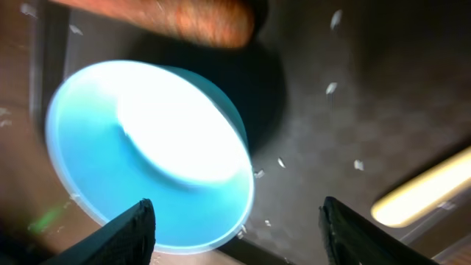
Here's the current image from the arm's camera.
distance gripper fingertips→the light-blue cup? roughly 115 millimeters
